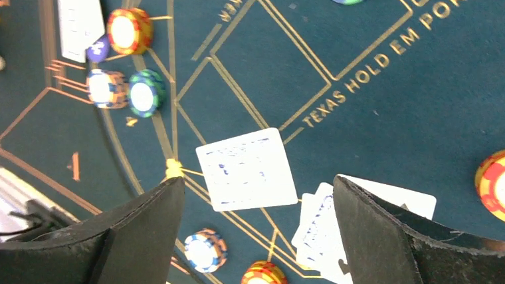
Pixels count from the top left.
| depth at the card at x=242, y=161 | 25.1 cm |
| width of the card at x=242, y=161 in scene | 6.4 cm |
